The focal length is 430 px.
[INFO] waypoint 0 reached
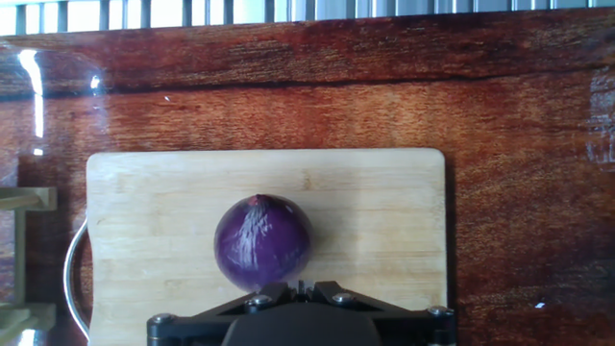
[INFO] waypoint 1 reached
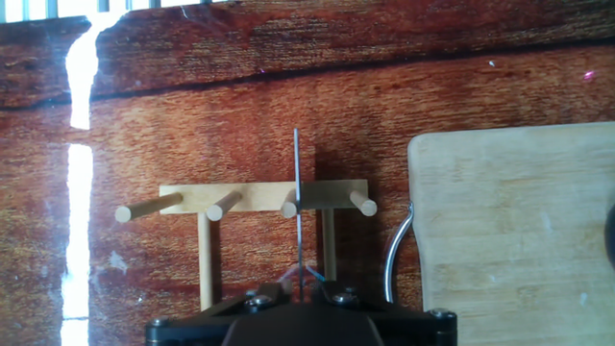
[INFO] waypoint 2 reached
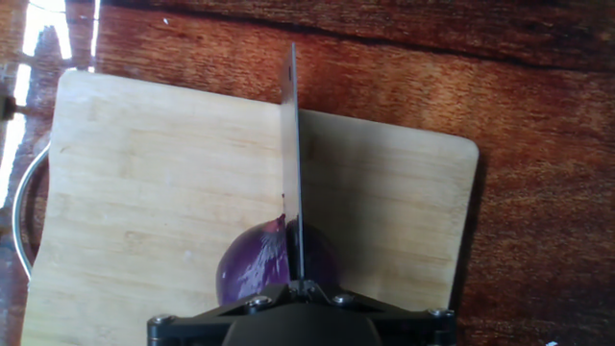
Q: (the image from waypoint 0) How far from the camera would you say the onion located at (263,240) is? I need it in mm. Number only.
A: 339
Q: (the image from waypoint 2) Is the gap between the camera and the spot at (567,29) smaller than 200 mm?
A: no
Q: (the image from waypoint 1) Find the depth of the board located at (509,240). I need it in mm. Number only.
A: 327
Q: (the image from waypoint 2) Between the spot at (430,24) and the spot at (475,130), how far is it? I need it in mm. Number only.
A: 94
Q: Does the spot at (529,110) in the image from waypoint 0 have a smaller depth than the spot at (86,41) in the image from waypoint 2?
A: no
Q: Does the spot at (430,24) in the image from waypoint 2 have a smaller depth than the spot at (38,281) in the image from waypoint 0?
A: yes
